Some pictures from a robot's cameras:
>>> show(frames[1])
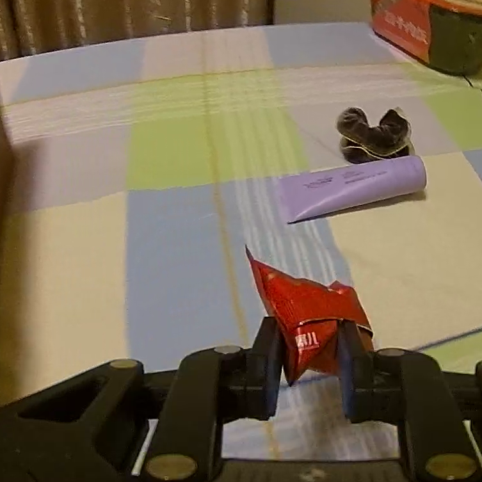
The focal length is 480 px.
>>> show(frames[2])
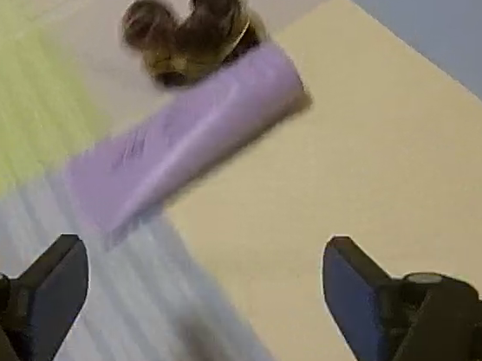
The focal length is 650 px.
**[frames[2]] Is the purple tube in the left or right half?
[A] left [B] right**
[A] left

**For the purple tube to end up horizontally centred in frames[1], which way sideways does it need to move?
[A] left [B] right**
[A] left

